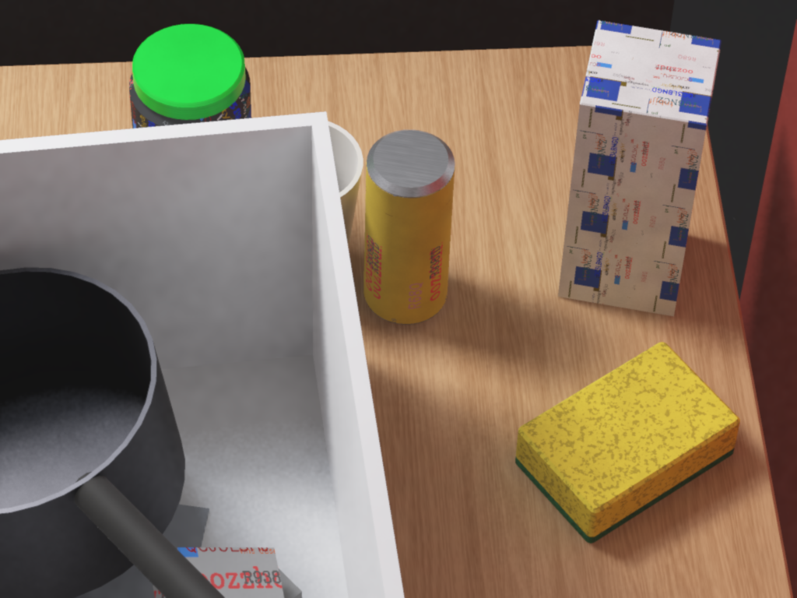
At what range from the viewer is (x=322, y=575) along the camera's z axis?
1579 millimetres

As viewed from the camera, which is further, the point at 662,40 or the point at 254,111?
the point at 254,111

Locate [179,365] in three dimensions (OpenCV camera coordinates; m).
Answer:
(-0.136, 0.041, 1.666)

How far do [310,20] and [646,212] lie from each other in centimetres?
43.0

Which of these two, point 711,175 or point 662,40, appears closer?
point 662,40

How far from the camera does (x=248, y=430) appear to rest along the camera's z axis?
5.382 ft

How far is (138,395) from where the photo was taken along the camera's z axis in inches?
62.34

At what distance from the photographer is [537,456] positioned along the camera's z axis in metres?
1.600

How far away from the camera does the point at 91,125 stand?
5.875ft

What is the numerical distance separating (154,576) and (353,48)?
2.317 ft

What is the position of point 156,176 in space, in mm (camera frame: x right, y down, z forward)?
(-137, -69, 1520)

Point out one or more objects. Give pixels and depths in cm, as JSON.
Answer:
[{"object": "box", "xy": [636, 166], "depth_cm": 159.8}, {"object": "can", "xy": [408, 226], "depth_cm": 161.2}]

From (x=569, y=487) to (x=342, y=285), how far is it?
0.753ft

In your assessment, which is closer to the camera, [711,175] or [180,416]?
[180,416]

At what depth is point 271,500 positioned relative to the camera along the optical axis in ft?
5.282

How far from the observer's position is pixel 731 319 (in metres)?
1.704

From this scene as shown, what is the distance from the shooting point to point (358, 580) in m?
1.481

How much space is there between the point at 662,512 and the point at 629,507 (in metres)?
0.029
